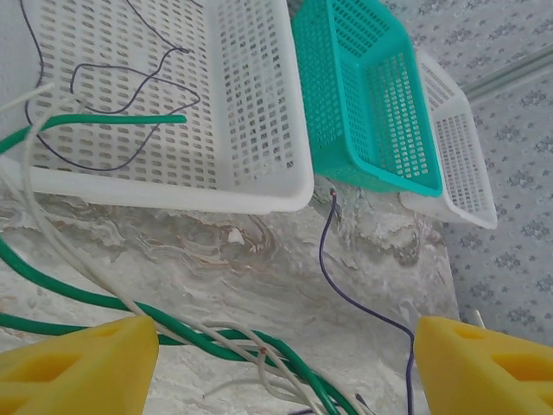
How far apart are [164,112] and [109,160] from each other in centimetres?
8.3

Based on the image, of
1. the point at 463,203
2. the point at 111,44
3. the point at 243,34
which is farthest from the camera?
the point at 463,203

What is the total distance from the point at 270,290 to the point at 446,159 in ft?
2.057

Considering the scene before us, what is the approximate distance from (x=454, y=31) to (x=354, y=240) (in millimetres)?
485

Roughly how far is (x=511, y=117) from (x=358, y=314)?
0.631 m

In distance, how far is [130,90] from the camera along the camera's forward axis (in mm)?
336

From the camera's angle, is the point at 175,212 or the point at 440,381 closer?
the point at 440,381

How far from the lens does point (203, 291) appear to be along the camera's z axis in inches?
13.45

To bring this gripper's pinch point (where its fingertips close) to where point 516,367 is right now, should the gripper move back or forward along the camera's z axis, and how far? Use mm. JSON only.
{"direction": "back", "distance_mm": 22}

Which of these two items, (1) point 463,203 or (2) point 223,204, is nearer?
(2) point 223,204

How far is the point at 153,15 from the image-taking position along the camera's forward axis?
0.379 meters

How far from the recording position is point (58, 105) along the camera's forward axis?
0.929 ft

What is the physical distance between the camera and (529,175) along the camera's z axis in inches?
28.99

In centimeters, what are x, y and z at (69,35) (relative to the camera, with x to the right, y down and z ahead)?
(-19.4, -15.8, 30.9)

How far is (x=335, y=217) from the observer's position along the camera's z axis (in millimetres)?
521

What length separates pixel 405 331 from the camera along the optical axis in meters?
0.568

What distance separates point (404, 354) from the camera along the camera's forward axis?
55.0cm

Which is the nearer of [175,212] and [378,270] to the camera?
[175,212]

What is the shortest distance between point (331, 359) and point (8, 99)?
1.421ft

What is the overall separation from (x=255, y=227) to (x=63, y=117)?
0.222 metres

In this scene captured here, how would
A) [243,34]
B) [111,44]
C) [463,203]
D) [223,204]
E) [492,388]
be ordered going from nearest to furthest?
[492,388] < [223,204] < [111,44] < [243,34] < [463,203]

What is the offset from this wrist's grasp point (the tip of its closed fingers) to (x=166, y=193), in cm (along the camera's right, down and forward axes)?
(-7.8, -4.5, 13.3)

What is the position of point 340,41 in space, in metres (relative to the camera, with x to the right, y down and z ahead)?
(0.114, -0.315, 0.639)

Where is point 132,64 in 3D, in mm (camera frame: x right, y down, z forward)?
(-152, -147, 345)

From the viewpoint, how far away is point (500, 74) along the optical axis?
2.578 ft

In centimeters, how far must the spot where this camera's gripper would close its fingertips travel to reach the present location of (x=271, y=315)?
31.2

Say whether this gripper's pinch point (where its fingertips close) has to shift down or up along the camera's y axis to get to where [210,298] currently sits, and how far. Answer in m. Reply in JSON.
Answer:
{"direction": "down", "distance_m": 0.057}
